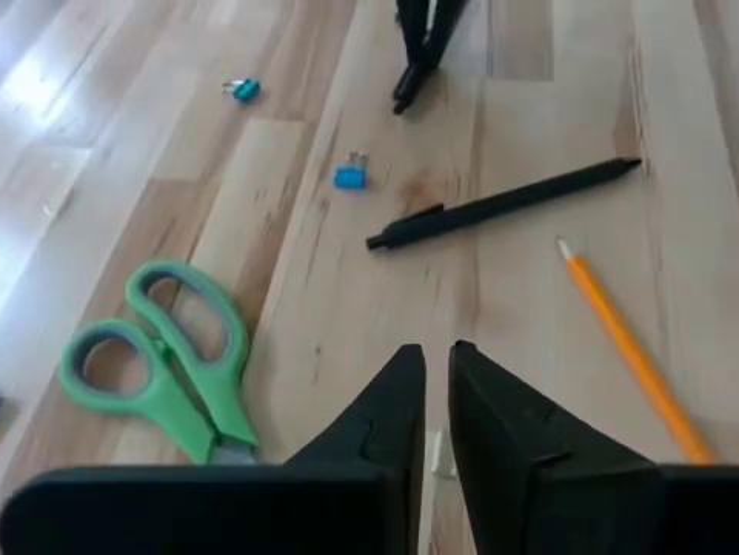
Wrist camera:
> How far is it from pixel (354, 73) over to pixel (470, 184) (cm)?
11.3
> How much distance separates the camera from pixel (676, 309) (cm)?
21.1
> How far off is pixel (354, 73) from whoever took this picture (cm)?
31.1
